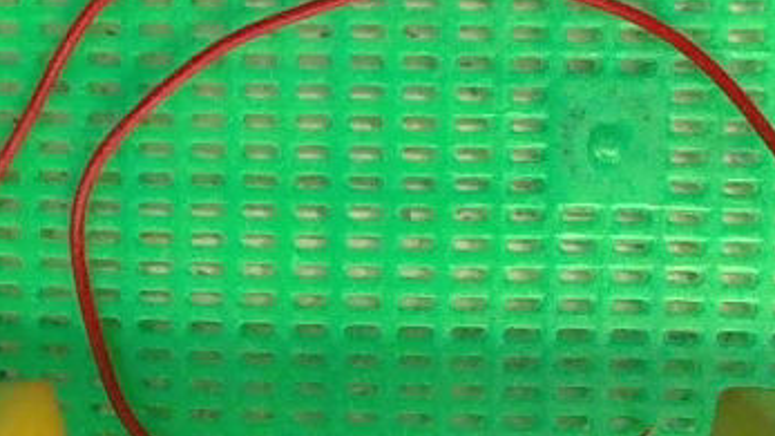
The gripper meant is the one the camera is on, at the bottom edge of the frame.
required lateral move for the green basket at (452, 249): right
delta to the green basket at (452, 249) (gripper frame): right 1.5 cm, down 4.1 cm and forward 9.0 cm
